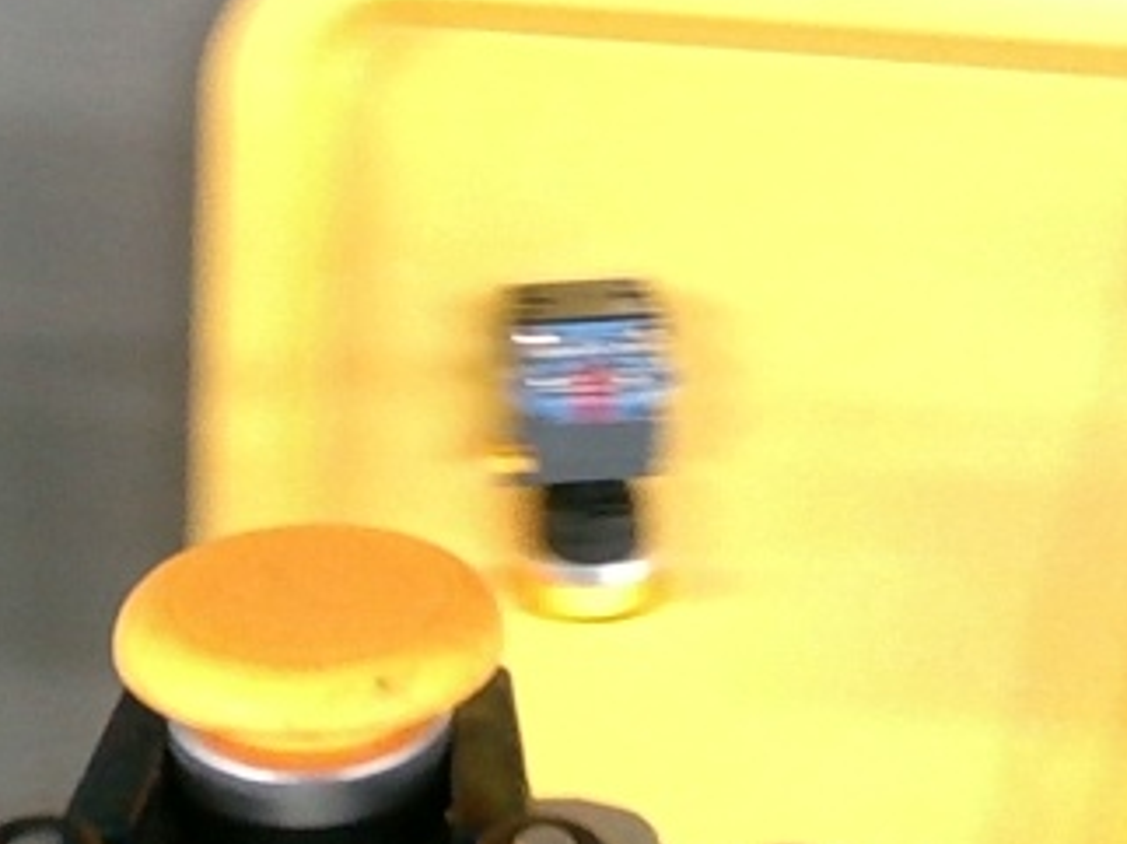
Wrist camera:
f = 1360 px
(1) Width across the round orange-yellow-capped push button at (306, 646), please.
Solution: 38 mm.
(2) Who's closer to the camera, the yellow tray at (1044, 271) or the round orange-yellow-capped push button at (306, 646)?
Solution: The round orange-yellow-capped push button.
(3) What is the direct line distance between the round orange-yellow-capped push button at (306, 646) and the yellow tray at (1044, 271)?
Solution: 258 mm.
